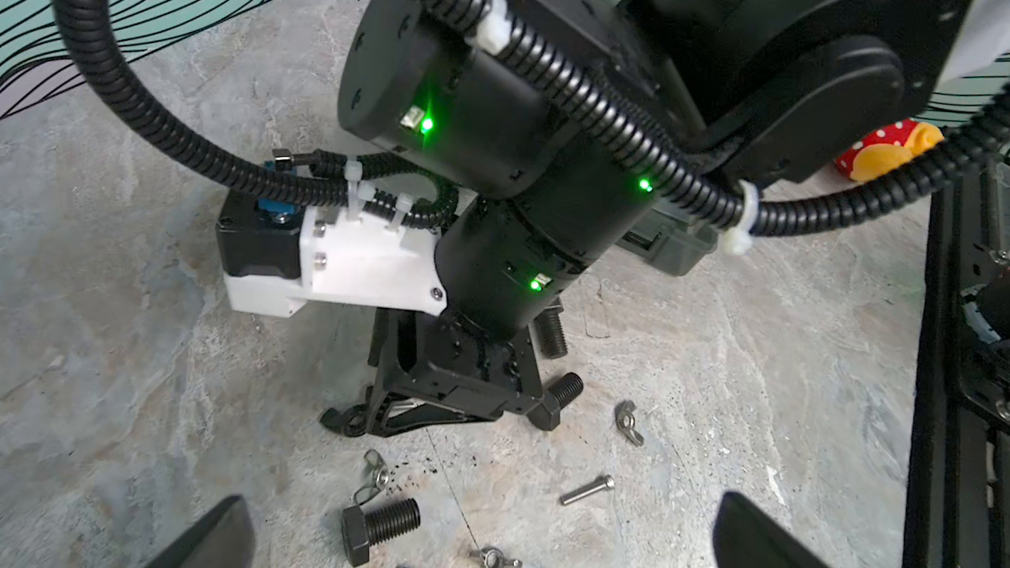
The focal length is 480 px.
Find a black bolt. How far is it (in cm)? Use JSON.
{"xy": [368, 528], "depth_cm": 26.0}
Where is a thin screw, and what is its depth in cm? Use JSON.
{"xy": [601, 484], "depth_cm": 30.2}
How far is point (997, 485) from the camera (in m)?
0.348
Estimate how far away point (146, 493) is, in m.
0.264
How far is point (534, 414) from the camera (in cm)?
31.3
